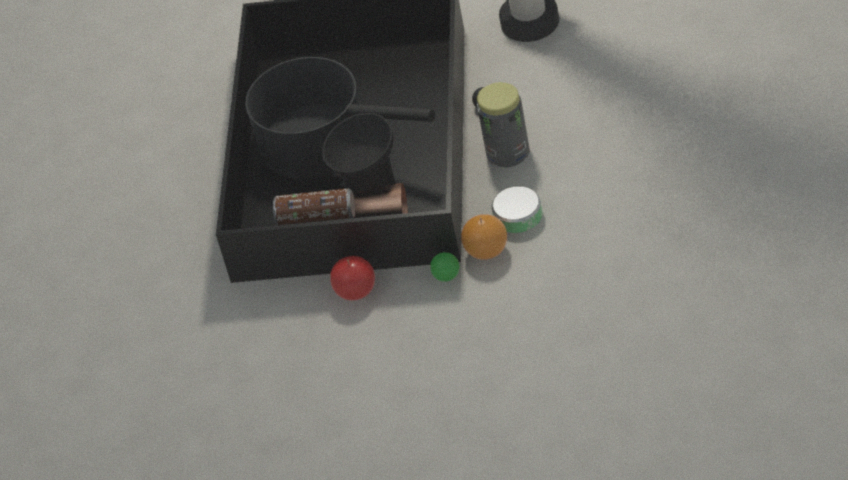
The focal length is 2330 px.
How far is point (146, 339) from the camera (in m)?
3.938
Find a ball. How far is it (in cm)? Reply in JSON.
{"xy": [444, 267], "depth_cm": 388.9}
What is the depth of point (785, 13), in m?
4.259
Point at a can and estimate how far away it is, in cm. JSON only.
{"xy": [518, 209], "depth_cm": 396.6}
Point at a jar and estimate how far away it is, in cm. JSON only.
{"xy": [503, 124], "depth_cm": 401.1}
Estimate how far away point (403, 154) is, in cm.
415.2
